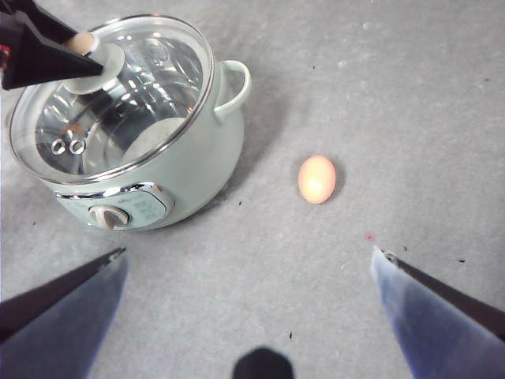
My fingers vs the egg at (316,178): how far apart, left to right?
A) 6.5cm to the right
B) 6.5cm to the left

A

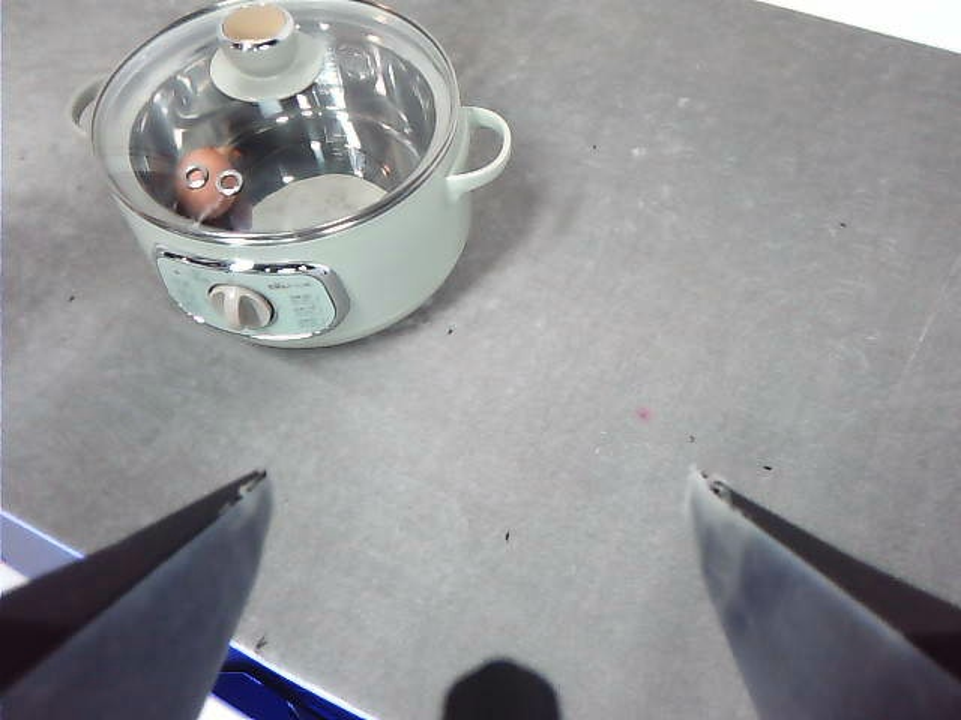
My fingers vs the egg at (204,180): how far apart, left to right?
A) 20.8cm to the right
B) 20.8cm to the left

B

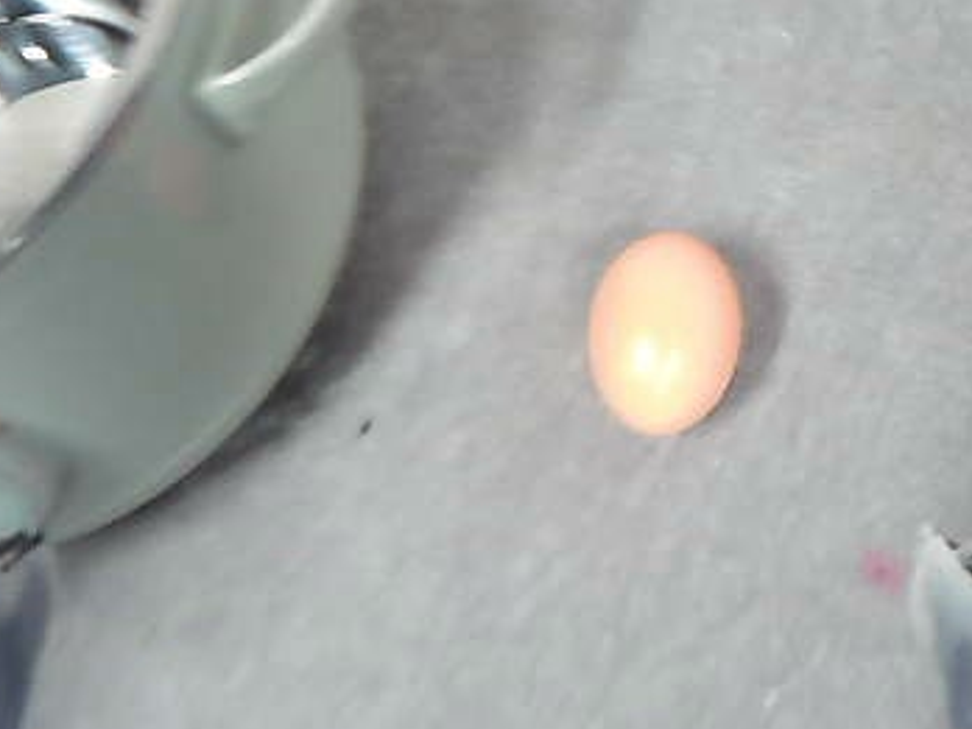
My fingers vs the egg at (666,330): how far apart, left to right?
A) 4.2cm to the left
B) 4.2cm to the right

B

